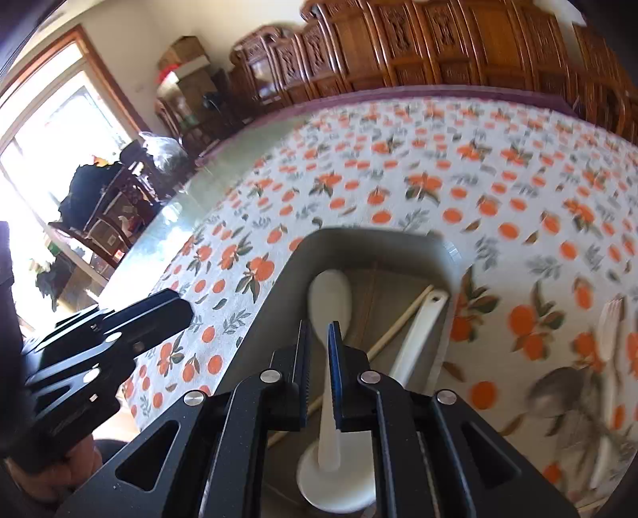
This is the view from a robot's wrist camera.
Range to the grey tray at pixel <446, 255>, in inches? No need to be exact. I'd say 6 inches.
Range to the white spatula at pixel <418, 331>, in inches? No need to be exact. I'd say 6 inches.
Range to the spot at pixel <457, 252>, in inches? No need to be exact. I'd say 8 inches.
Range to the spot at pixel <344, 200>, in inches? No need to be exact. I'd say 12 inches.
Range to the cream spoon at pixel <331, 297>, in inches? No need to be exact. I'd say 8 inches.
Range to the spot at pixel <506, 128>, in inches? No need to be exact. I'd say 11 inches.
